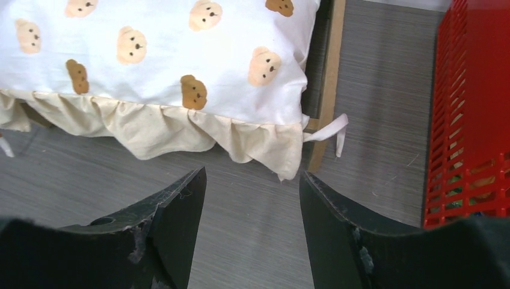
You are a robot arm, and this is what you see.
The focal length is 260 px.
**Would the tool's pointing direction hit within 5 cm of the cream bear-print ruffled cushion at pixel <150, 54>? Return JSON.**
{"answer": false}

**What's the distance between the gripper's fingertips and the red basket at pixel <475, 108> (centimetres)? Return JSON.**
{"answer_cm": 26.4}

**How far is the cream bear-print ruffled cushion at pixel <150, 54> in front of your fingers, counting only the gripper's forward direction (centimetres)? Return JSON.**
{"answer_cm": 16.0}

